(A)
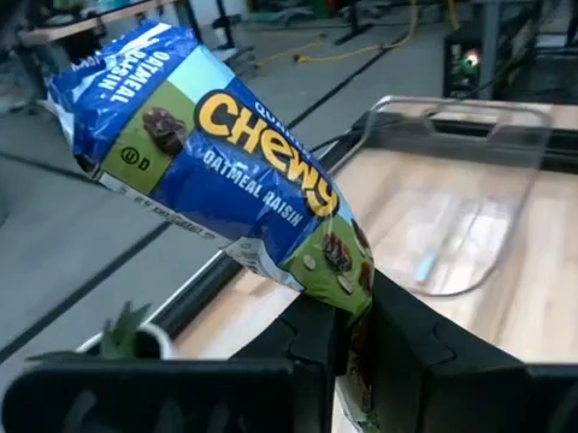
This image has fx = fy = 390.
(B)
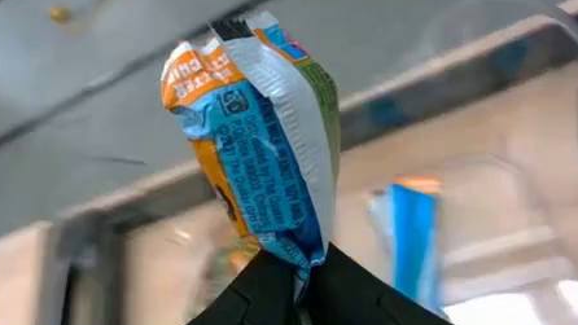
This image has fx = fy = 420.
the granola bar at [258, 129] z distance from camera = 8.1 cm
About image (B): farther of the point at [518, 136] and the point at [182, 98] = the point at [518, 136]
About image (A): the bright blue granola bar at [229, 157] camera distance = 7.2 cm
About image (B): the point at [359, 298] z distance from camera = 7.0 cm
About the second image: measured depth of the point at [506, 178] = 24.6 cm
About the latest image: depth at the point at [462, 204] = 24.9 cm
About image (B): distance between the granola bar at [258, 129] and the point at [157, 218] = 27.6 cm
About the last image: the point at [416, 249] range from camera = 23.4 cm
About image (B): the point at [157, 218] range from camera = 33.3 cm
